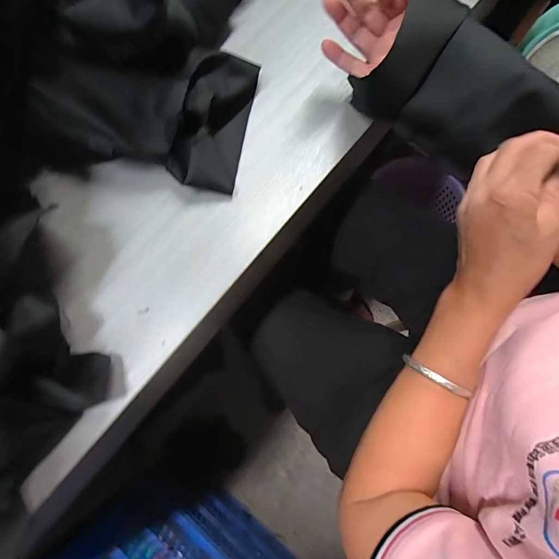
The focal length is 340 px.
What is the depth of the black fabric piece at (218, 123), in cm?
35.0
